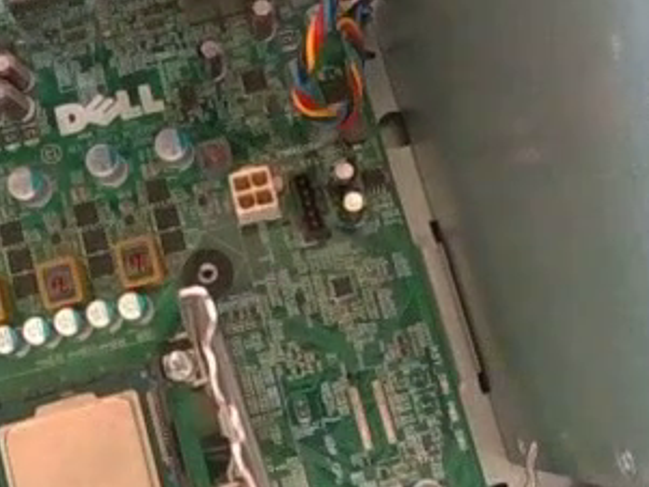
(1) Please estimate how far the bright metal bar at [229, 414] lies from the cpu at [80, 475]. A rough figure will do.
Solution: Roughly 4 centimeters.
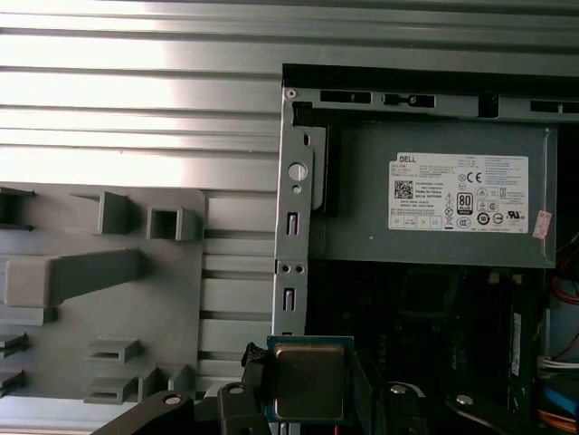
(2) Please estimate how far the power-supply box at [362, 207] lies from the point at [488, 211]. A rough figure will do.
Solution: Roughly 7 centimeters.
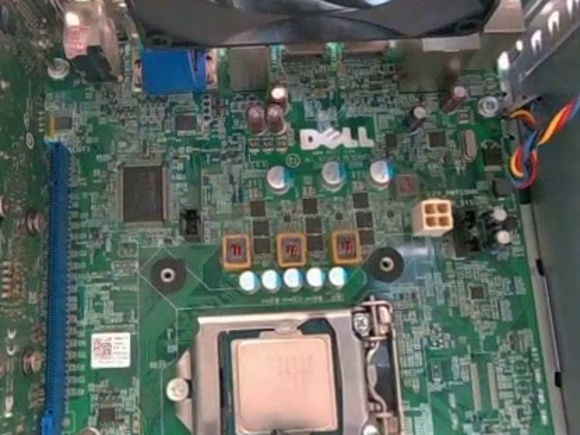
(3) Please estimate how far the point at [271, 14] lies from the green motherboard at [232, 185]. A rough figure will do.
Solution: Roughly 6 centimeters.
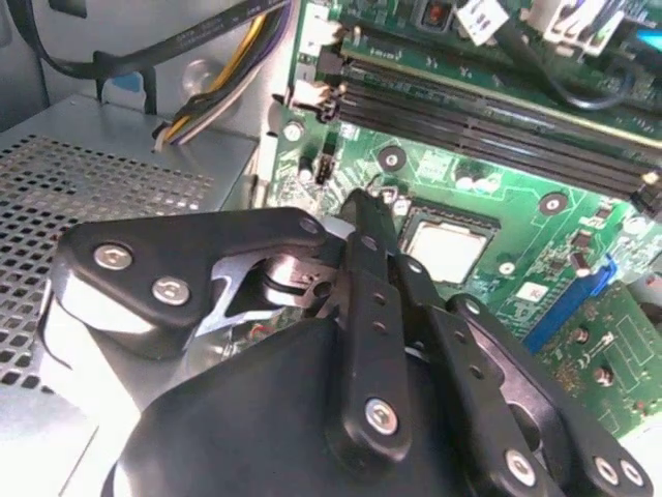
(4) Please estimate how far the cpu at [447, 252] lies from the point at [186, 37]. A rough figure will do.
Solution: Roughly 14 centimeters.
